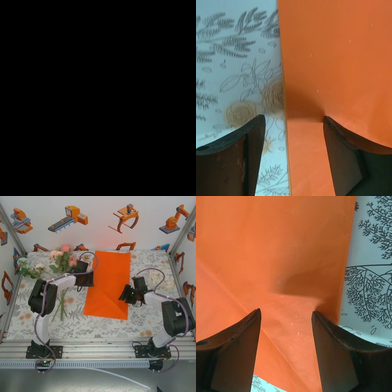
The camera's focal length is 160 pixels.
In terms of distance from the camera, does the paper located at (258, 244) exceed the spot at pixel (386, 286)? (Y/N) Y
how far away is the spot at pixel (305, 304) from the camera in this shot About 152 millimeters
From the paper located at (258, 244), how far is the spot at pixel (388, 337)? About 135 millimeters
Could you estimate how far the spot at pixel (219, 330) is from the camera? About 240 millimeters
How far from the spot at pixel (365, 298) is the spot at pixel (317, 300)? About 39 millimeters
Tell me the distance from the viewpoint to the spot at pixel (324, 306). About 143 millimeters
